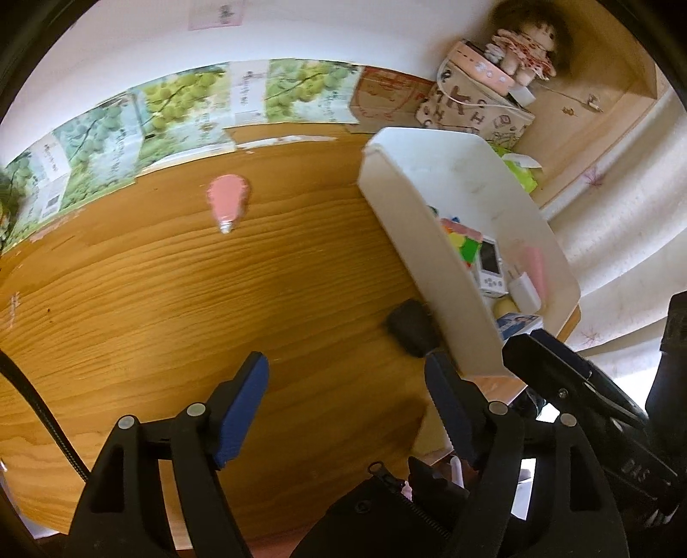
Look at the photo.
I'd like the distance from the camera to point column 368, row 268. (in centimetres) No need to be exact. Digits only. 29
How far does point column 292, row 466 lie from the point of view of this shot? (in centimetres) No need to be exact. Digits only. 20
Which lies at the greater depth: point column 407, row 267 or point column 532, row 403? point column 532, row 403
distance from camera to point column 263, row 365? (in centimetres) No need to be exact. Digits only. 11
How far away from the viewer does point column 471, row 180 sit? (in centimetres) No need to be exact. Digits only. 40
